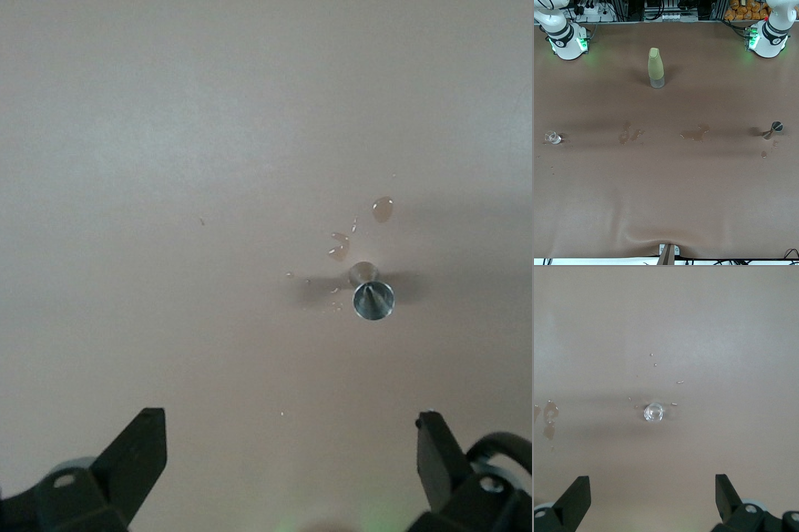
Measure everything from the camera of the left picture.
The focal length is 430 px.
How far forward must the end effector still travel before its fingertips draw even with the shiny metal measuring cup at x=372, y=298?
13 in from the fingertips.
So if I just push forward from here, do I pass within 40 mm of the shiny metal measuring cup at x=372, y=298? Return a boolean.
false
